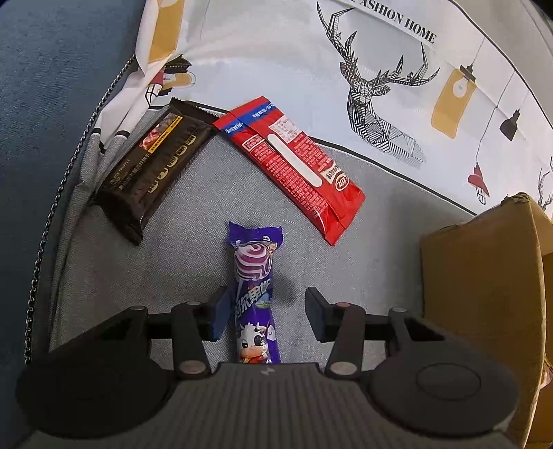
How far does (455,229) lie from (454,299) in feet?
0.218

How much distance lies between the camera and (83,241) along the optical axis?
15.2 cm

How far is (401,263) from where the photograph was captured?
0.741ft

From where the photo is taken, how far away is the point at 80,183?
0.478ft

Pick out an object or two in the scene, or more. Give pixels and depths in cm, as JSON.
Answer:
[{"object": "grey cushion", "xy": [380, 242], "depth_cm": 22.6}, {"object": "red packet", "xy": [294, 162], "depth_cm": 20.9}, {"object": "black bar", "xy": [152, 166], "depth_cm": 16.9}, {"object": "purple candy", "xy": [255, 297], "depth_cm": 15.2}]

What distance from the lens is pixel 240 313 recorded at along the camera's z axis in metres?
0.150

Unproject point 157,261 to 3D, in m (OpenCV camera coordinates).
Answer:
(-0.077, 0.021, 0.164)

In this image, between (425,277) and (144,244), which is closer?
(144,244)

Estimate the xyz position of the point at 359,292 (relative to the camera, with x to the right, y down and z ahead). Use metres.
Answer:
(0.075, 0.052, 0.202)

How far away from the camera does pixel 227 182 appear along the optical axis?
198 mm

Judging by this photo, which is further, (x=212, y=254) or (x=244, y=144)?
(x=244, y=144)

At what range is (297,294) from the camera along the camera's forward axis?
0.184 meters

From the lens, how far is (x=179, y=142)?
0.180 meters

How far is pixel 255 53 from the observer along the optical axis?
253mm

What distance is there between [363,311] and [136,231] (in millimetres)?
148

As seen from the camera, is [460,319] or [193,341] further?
[460,319]

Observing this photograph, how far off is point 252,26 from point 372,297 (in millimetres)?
324

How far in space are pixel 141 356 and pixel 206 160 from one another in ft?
0.550
